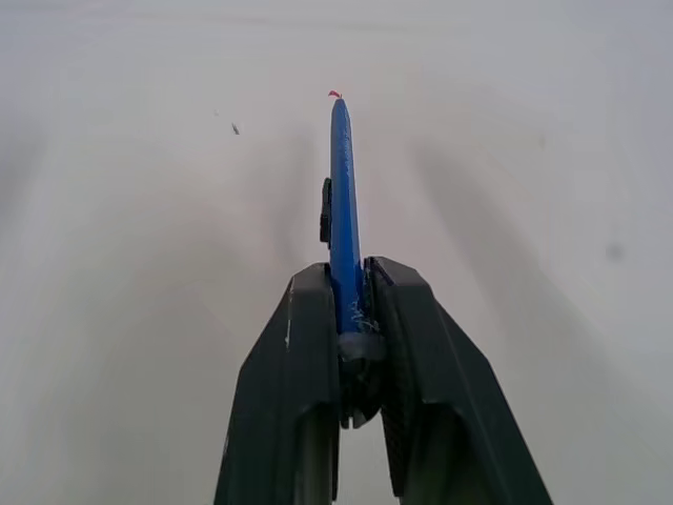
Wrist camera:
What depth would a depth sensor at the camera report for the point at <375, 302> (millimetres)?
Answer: 80 mm
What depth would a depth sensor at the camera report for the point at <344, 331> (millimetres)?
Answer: 74 mm
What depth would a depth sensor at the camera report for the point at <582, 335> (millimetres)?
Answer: 142 mm
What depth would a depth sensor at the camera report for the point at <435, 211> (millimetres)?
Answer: 180 mm
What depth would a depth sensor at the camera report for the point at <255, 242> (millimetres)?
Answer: 171 mm
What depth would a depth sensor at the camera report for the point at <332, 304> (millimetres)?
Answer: 73 mm
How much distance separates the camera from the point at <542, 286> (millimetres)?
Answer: 156 mm
